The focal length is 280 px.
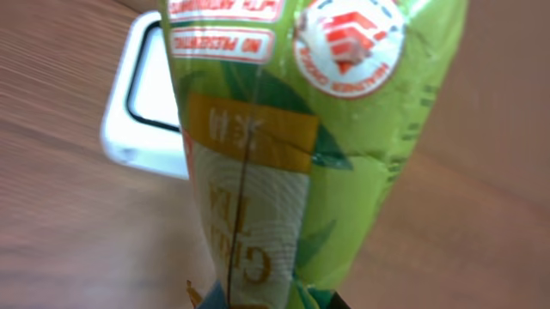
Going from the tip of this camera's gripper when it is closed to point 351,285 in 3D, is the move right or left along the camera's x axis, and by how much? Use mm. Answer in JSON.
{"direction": "right", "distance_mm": 87}

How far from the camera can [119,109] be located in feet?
0.719

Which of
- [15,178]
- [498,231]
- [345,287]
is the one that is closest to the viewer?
[15,178]

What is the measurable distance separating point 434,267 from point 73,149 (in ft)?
1.382

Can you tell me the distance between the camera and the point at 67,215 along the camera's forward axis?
0.244 m

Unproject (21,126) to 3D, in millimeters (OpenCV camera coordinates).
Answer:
(-229, -24, 252)

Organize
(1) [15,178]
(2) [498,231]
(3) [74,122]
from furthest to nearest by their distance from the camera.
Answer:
(2) [498,231], (3) [74,122], (1) [15,178]

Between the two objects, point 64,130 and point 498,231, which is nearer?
point 64,130

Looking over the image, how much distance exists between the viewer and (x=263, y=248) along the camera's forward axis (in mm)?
66

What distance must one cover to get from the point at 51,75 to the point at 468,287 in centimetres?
53.3

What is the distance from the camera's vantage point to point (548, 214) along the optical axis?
42.8cm

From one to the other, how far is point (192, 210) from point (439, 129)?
1.068ft

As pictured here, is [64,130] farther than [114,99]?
Yes

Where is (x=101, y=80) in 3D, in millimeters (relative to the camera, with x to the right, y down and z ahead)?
(-176, -75, 285)

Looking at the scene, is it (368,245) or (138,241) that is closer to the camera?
(138,241)

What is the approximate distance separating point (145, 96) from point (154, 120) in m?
0.020

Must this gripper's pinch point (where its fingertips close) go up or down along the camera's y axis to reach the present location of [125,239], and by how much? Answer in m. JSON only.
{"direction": "down", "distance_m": 0.043}

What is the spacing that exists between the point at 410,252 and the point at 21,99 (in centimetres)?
44.5

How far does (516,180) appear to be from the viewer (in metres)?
0.419

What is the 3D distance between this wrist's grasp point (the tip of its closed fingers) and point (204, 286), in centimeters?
19.9

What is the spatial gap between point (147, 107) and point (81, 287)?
162 mm

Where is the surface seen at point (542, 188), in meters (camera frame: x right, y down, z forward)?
(0.416, 0.054, 0.425)

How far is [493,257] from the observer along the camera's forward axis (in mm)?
374

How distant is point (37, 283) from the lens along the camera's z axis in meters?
0.225

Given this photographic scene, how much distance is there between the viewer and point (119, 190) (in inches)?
10.31

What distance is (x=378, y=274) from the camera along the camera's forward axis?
0.317 meters

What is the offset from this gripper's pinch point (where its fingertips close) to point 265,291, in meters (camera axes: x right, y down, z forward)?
(-0.001, -0.002, -0.029)
